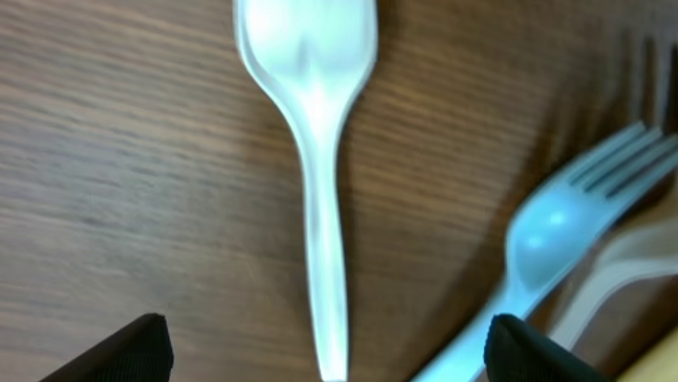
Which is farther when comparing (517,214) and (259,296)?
(259,296)

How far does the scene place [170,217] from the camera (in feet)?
0.429

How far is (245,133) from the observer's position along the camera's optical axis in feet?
0.382

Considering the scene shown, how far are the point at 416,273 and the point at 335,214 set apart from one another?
3.6cm

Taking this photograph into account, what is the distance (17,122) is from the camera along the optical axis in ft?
0.377

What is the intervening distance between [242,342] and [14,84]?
107mm

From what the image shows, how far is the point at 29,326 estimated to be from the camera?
15.7 cm

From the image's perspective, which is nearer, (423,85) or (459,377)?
(423,85)

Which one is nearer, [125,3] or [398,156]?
[125,3]

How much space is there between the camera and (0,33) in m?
0.103

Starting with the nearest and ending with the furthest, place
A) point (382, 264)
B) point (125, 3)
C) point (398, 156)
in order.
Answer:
point (125, 3), point (398, 156), point (382, 264)

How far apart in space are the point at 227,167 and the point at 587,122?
96 millimetres

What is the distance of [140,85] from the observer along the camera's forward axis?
0.109 meters

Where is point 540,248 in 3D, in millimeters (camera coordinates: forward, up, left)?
(128, -16, -57)

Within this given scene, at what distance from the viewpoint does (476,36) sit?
0.103 meters

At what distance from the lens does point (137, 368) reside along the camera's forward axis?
3.17 inches

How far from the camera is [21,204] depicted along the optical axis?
129 millimetres

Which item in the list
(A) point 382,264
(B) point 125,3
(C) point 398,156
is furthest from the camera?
(A) point 382,264

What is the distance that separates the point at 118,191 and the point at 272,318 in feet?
0.214

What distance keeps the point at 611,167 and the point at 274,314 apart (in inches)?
4.36

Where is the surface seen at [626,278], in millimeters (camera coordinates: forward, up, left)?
(129, -25, -83)

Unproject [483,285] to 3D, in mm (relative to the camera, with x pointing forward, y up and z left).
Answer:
(144, -30, -46)

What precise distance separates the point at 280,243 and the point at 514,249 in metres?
0.069
